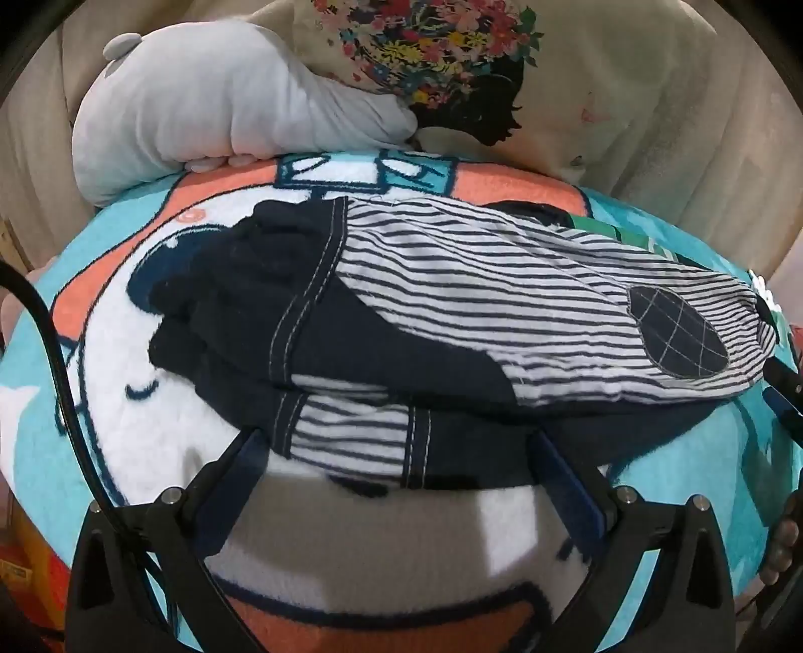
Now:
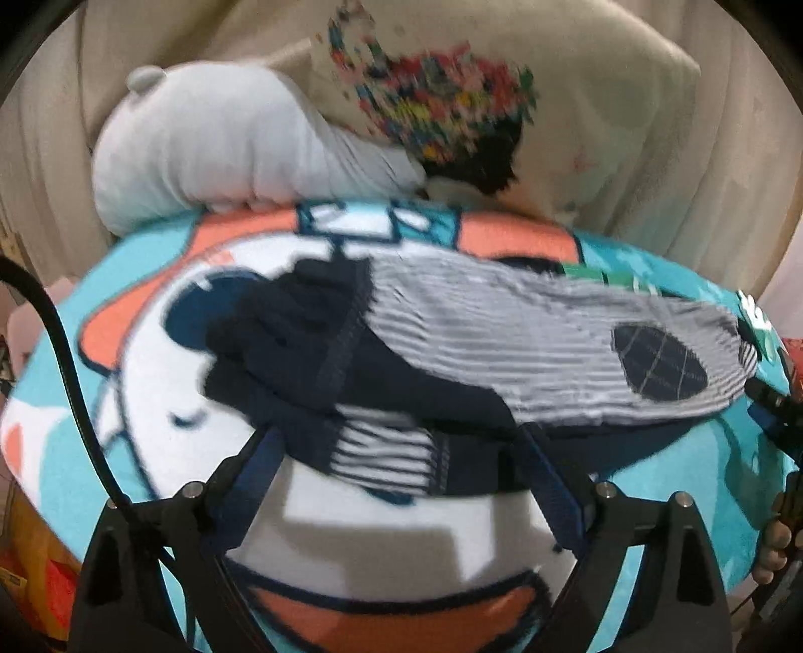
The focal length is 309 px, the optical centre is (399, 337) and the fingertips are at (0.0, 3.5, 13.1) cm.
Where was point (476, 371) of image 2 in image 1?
[469, 332]
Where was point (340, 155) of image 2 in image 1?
[323, 103]
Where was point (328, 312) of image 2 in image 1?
[291, 259]
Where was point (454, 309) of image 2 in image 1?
[444, 255]
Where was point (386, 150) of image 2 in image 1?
[373, 96]
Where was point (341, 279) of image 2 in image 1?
[308, 222]
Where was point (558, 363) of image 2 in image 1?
[568, 325]
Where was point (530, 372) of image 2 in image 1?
[535, 335]
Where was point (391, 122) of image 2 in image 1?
[378, 66]
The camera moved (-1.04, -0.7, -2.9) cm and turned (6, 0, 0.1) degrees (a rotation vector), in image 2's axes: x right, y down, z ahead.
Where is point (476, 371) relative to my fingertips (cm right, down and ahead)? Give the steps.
In image 1: (469, 332)
Lens distortion: small
With the camera's turn undone = (469, 332) rotated by (-6, 0, -0.1) degrees = (469, 364)
Disparity in x = 469 − 476 = -7 px, too small to triangulate
Depth ≈ 15.9 cm
Right of the camera = (x − centre x) × depth ÷ focal length = (476 − 399) × 15.9 ÷ 309 = 4.0 cm
Down from the camera = (y − centre y) × depth ÷ focal length = (371 − 337) × 15.9 ÷ 309 = 1.7 cm
Offset = (right, down, depth) − fingertips = (4.0, 1.7, 15.9) − (0.0, 3.5, 13.1) = (4.0, -1.8, 2.8) cm
Between the fingers? no
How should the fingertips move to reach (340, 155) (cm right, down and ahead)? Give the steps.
In image 1: (323, 103)
Lens distortion: too large to triangulate
Depth ≈ 26.0 cm
Right of the camera ≈ -5.8 cm
Down from the camera ≈ -17.7 cm
Offset = (right, down, depth) − fingertips = (-5.8, -17.7, 26.0) − (0.0, 3.5, 13.1) = (-5.8, -21.2, 12.9) cm
Between the fingers? no
